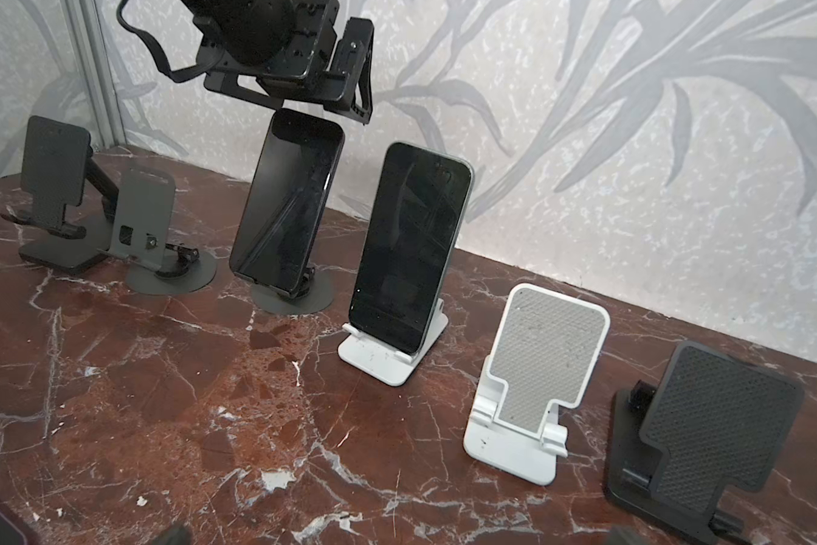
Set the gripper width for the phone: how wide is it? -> It's about 7.3 centimeters across.
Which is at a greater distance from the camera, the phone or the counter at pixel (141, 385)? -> Probably the phone.
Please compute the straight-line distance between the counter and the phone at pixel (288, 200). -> Straight line: 18.3 centimeters.
